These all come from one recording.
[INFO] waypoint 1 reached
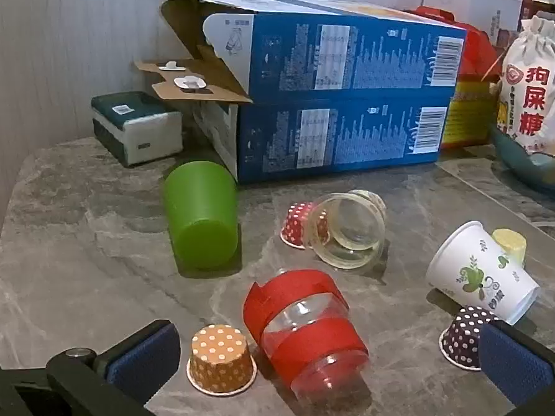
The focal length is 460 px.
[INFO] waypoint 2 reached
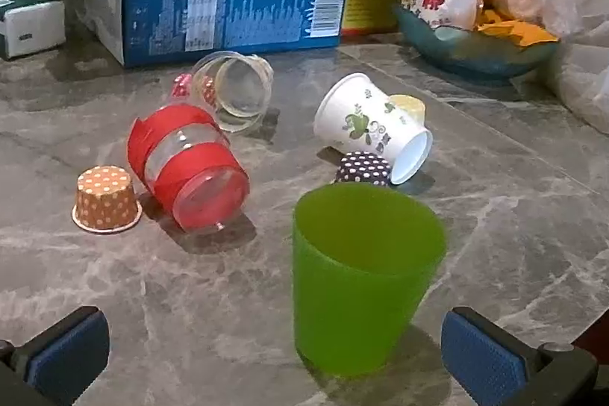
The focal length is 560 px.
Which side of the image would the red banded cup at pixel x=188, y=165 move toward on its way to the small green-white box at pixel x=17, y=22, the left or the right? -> left
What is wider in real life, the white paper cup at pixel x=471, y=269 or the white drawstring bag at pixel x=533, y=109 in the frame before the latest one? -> the white drawstring bag
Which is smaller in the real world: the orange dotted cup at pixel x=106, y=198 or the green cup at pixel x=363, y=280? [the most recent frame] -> the orange dotted cup
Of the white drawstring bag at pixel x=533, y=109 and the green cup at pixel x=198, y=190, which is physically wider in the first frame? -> the white drawstring bag
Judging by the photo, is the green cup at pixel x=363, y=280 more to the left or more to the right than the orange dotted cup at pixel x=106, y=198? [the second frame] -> right
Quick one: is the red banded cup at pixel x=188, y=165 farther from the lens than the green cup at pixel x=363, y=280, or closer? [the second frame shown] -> farther
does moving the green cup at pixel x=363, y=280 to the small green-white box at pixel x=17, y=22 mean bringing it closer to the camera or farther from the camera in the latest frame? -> farther
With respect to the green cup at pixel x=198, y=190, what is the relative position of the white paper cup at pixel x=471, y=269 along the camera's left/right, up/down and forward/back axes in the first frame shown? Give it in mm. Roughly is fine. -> right 232 millimeters / down 66 millimeters / back 40 millimeters
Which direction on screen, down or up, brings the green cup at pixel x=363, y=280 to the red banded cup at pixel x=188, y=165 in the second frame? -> up
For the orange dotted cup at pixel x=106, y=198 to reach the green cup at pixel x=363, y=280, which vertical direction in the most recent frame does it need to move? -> down
